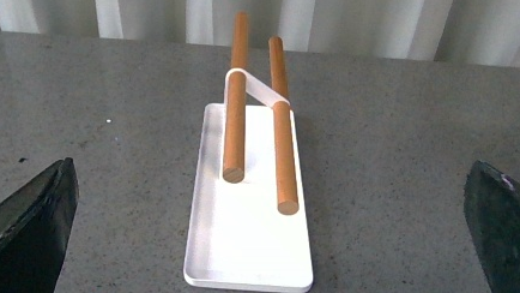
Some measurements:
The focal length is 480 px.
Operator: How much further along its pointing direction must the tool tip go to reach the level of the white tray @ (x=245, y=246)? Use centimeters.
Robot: 21.0 cm.
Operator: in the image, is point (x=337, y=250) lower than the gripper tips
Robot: Yes.
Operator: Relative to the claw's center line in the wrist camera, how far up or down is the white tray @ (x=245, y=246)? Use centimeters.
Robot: 26.4 cm down.
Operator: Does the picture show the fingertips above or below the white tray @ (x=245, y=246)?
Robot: Above.
